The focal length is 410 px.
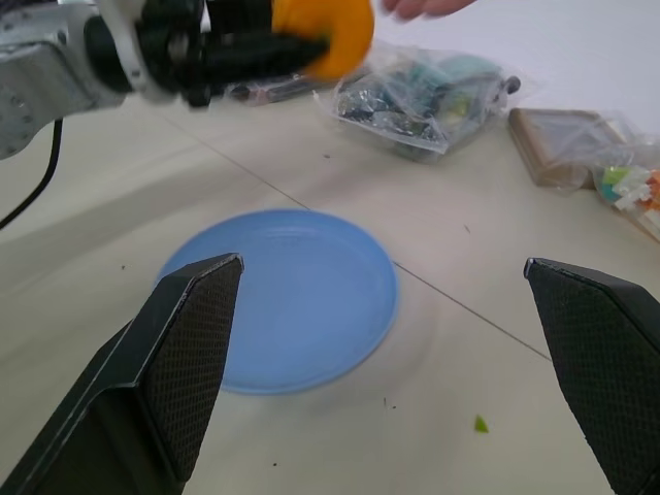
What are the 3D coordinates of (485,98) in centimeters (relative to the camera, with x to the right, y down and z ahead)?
(23.7, -21.9, 60.5)

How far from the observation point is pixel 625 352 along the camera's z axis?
0.07 meters

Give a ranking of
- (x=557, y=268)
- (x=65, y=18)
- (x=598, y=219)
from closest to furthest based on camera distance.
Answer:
1. (x=557, y=268)
2. (x=65, y=18)
3. (x=598, y=219)

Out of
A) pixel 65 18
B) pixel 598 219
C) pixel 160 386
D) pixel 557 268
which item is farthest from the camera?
pixel 598 219

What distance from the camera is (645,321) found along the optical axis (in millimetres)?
66

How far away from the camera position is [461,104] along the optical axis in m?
0.59

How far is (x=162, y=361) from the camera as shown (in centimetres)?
6.2

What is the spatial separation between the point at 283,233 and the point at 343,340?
0.14 metres

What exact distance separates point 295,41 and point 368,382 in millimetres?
227

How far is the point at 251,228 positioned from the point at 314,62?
18.9cm

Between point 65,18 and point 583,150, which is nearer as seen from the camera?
point 65,18

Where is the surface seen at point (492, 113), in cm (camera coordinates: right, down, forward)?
(25.6, -20.3, 62.6)

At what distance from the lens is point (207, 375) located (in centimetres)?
7.7

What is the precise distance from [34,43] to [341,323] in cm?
26.6

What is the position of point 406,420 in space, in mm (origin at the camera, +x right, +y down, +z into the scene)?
(53, 114, 267)

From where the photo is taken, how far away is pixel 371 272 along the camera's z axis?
36.6 centimetres

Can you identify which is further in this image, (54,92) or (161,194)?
(161,194)

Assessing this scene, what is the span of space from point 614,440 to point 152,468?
7.7cm

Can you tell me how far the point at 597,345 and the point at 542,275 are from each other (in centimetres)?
2.4

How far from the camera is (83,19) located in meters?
0.24

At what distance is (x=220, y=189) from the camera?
1.574 ft

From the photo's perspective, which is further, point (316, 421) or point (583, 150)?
point (583, 150)

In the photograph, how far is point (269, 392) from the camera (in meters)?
0.27
